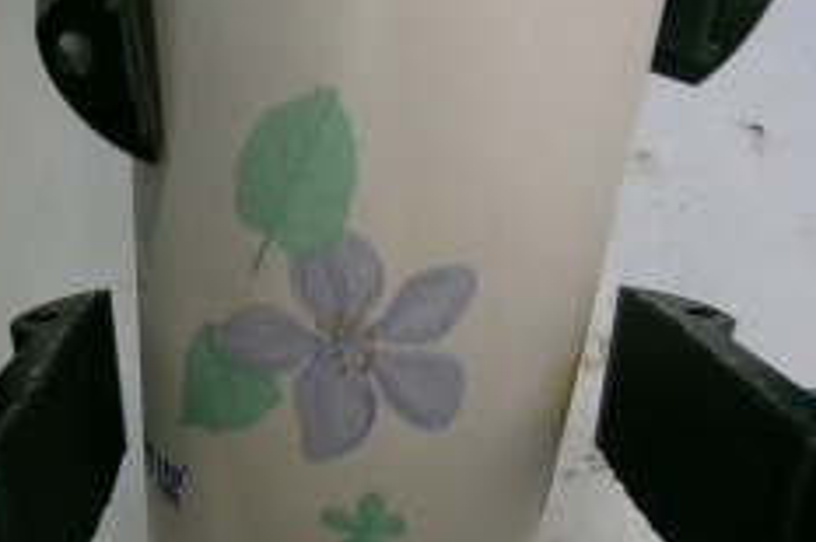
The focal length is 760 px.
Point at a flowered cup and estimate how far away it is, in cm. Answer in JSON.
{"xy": [376, 197], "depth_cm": 6.2}
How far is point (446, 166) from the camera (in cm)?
6.2
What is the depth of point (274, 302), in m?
0.066
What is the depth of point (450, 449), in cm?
7.2
